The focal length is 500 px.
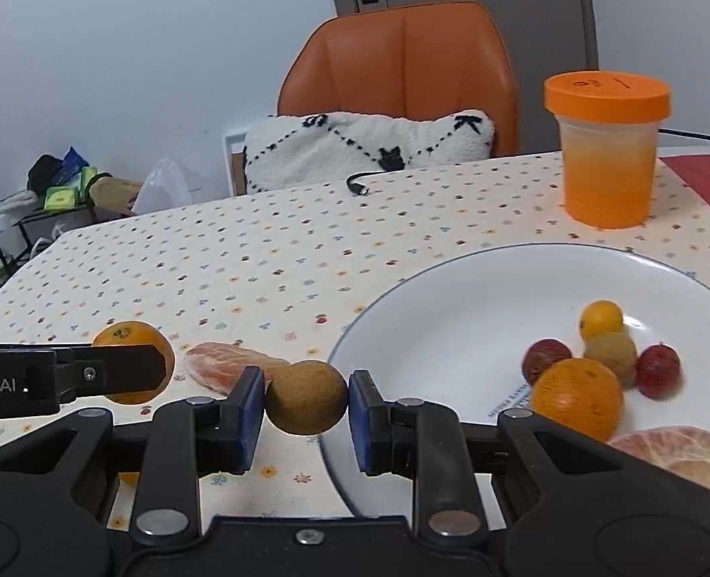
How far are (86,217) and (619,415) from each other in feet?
6.383

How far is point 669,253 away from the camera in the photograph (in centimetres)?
30.5

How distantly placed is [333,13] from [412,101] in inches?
32.27

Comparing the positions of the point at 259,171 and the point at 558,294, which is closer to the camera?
the point at 558,294

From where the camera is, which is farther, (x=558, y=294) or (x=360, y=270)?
(x=360, y=270)

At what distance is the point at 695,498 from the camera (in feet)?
0.185

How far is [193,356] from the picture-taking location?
0.909ft

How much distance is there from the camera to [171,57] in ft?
5.123

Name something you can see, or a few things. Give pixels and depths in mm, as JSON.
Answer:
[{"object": "orange-lidded cup", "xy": [607, 153], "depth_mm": 321}, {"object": "brown fruit", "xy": [306, 397], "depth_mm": 126}]

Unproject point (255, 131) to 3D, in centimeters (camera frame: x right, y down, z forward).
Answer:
(-18.9, -30.4, 91.7)

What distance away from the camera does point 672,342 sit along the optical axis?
0.715ft

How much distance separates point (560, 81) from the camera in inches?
13.45

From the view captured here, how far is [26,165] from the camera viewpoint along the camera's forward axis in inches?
70.36

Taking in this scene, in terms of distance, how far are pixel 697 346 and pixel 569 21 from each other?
1656mm

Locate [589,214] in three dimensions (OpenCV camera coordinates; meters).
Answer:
(0.185, -0.055, 0.358)

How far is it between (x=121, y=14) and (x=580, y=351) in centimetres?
185.7

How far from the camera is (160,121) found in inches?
66.69

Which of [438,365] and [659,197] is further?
[659,197]
